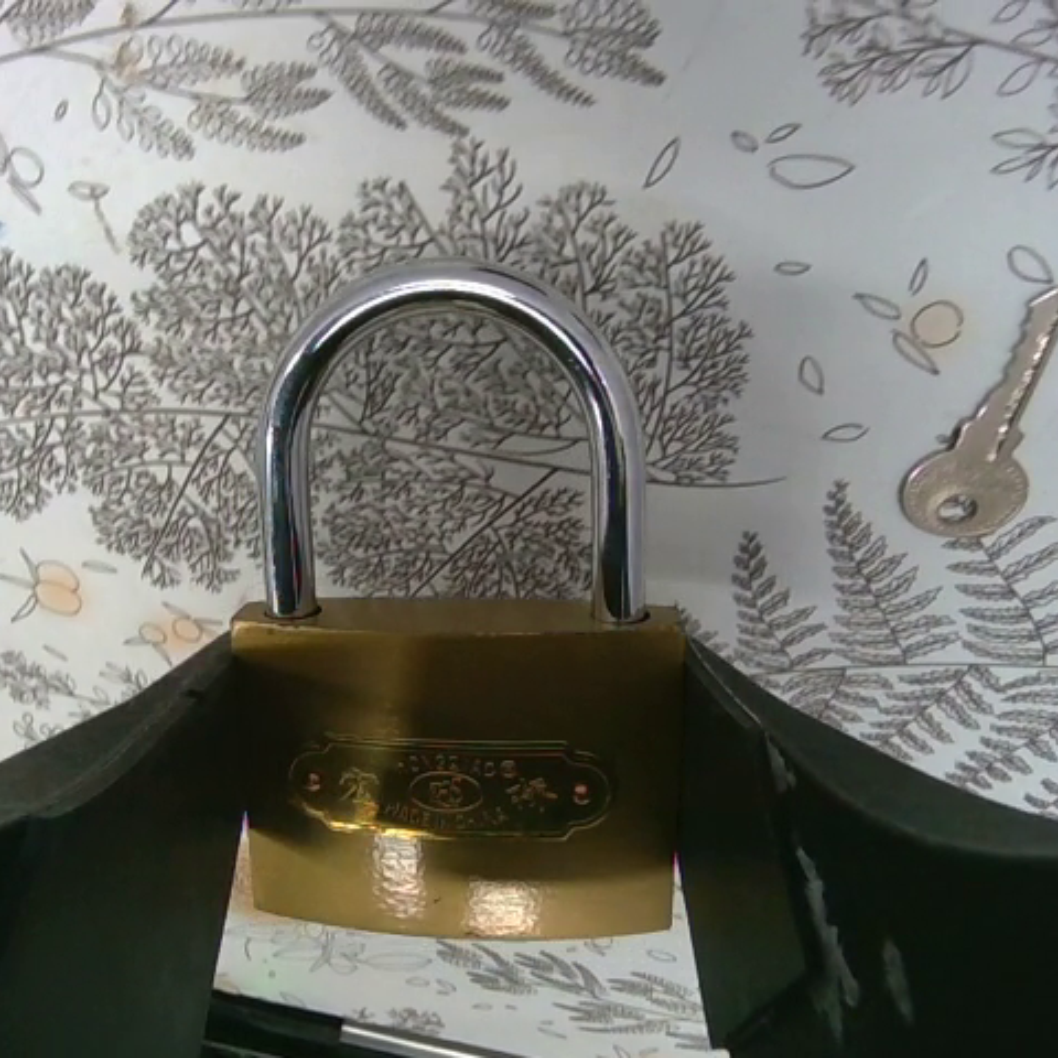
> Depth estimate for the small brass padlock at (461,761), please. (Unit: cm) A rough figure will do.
13
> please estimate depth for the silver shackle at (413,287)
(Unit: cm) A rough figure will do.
12
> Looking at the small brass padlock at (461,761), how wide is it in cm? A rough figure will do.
5
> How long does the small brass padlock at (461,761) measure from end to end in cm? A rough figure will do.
10
